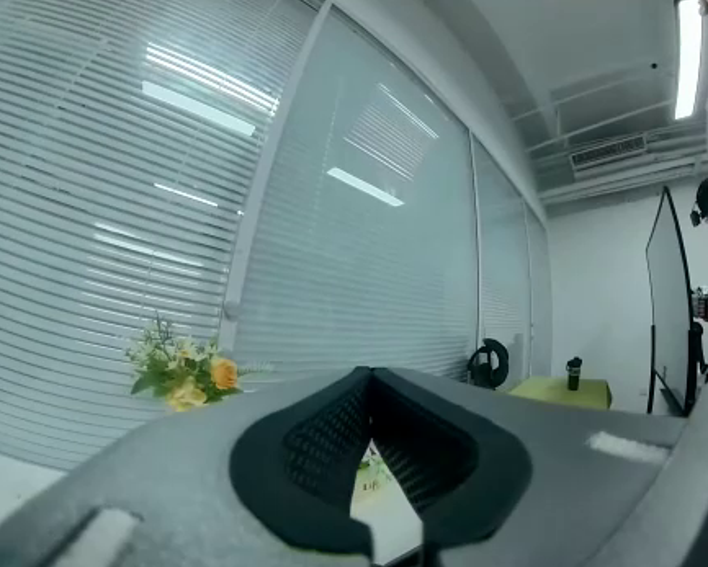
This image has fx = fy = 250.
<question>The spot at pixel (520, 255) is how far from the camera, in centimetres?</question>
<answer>169.2 centimetres</answer>
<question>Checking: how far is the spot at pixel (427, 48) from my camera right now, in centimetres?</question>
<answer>107.9 centimetres</answer>
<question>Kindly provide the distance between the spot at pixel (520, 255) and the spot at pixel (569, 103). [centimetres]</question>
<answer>193.6 centimetres</answer>
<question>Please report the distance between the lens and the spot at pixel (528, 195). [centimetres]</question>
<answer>208.8 centimetres</answer>
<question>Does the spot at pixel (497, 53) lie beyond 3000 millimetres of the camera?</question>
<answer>No</answer>
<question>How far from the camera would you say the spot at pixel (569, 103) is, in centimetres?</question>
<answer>165.9 centimetres</answer>
